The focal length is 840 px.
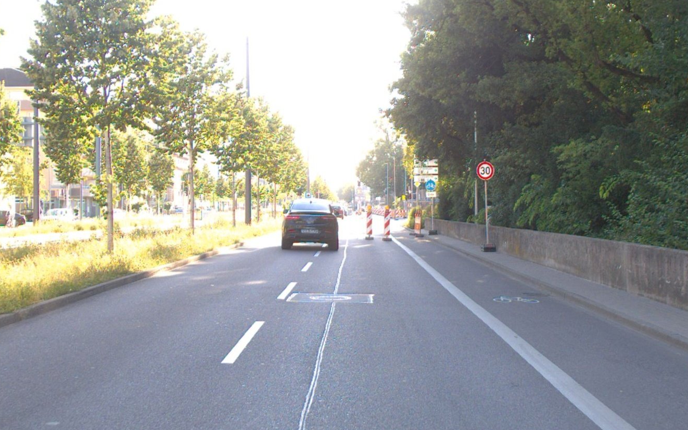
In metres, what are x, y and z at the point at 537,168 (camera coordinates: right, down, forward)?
(5.83, -1.34, 25.13)

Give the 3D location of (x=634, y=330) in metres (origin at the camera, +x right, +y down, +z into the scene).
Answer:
(3.84, 1.45, 11.01)

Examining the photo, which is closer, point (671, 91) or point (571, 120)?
point (671, 91)

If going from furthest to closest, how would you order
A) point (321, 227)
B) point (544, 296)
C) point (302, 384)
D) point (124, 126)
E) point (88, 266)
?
1. point (321, 227)
2. point (124, 126)
3. point (88, 266)
4. point (544, 296)
5. point (302, 384)

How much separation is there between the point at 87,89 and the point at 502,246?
14.0 metres

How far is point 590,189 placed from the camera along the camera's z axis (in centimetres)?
2014

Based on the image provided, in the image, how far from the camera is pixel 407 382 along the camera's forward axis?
749 centimetres

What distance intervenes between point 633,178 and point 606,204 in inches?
120

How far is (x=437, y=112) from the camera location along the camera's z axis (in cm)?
4041

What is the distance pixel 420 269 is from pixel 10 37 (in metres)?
12.8

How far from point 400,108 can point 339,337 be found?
3478 centimetres

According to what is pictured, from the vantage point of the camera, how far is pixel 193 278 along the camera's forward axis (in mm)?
17439

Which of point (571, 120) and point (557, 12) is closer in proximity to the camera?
point (557, 12)

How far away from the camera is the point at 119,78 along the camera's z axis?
62.3 feet

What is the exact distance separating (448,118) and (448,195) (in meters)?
14.9

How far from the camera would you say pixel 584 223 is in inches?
839

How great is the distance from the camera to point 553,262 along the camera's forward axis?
20.3m

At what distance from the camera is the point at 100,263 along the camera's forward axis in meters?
17.5

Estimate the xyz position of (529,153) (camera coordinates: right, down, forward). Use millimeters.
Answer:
(5469, -1721, 24611)

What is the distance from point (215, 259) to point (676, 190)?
1388cm

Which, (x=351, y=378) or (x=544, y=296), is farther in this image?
(x=544, y=296)

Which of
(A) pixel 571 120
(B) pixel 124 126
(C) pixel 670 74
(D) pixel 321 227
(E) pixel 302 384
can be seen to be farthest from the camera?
(D) pixel 321 227

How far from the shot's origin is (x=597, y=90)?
21.4 meters
